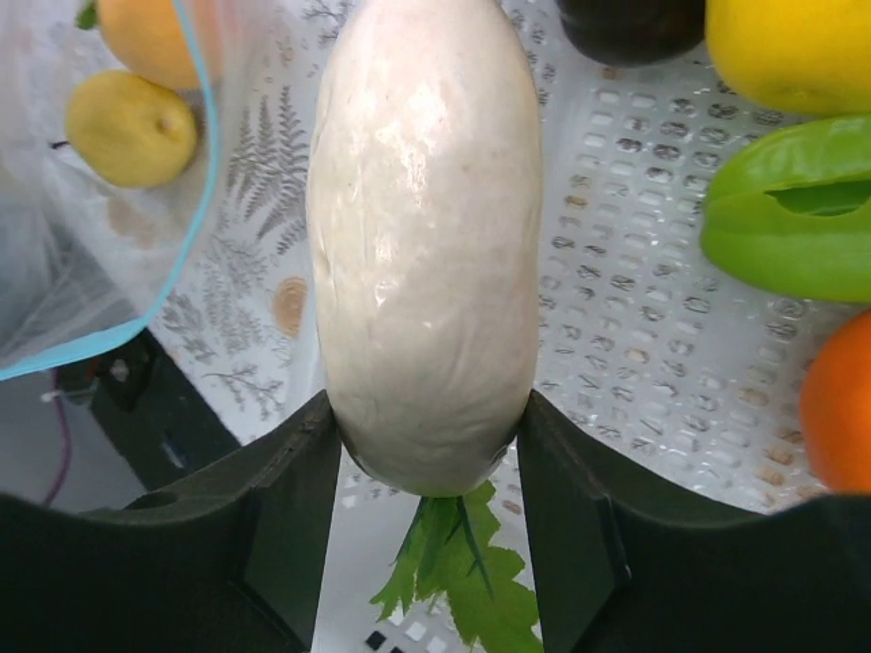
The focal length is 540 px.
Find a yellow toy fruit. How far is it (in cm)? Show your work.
Position in the image: (131, 128)
Edges: (107, 180), (150, 83)
Apparent span = √((150 − 107)² + (180 − 83)²) = 106 px
True span ≈ 7.2 cm
Depth = focal length × true span ÷ apparent span = 540 × 7.2 ÷ 106 = 36.7 cm
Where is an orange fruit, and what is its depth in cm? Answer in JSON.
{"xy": [836, 391], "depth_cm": 16.1}
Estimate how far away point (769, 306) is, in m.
0.21
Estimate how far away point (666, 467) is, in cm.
23.4
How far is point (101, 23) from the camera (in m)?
0.32
